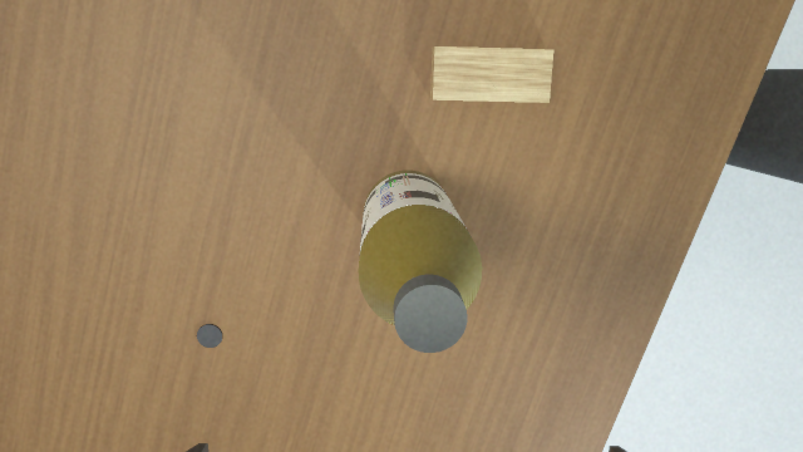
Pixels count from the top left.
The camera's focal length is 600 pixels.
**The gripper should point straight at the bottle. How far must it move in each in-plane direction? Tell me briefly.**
0.005 m to the right and 0.015 m up, then it's aligned.

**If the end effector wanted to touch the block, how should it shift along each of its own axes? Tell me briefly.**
Travel 0.054 m to the right, 0.092 m up and 0.266 m forward.

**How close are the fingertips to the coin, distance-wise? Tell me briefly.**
It's 0.320 m.

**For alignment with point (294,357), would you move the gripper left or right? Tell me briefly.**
Pretty sure it's left.

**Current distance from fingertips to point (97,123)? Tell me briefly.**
0.348 m, roughly.

